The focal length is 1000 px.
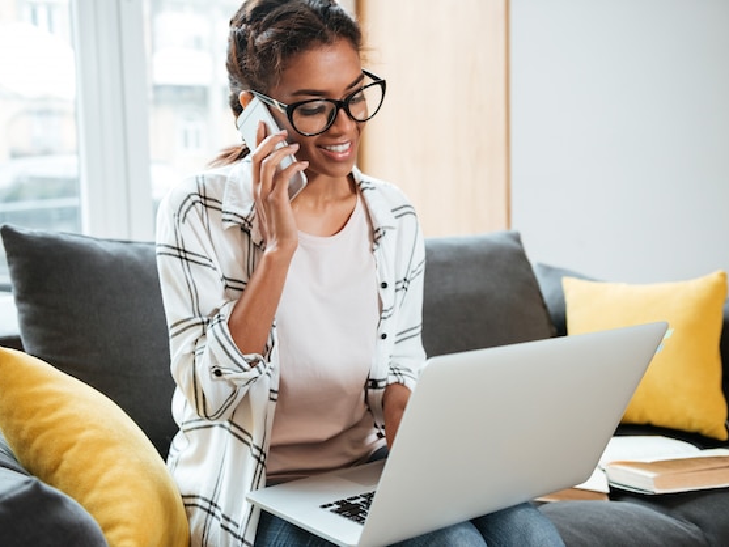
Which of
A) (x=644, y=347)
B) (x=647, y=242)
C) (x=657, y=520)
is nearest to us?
(x=644, y=347)

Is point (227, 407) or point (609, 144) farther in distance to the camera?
point (609, 144)

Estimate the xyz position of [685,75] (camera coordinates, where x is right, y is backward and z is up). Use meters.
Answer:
(0.91, -2.83, 0.56)

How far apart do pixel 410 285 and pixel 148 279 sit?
1.72ft

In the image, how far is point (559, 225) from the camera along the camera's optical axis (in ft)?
10.4

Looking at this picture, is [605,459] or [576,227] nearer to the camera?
[605,459]

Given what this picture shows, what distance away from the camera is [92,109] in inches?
120

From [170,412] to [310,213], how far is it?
499 millimetres

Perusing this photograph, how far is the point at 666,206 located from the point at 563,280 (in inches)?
23.3

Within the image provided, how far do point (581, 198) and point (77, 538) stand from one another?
2314 mm

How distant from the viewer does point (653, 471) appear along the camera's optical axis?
1.87 metres

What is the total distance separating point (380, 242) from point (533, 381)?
1.77 ft

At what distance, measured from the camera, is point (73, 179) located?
10.1 feet

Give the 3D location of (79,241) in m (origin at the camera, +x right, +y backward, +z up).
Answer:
(-0.54, -1.89, 0.06)

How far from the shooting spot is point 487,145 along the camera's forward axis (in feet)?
10.8

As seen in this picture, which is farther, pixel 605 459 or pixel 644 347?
pixel 605 459

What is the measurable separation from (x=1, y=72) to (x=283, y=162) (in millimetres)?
1729

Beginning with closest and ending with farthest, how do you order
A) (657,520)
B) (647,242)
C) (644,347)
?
(644,347)
(657,520)
(647,242)

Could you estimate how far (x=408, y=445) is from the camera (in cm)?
113

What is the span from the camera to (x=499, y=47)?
126 inches

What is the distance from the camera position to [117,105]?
10.1ft

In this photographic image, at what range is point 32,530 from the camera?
3.43 feet

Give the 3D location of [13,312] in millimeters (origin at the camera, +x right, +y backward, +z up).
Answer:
(-769, -2204, -85)
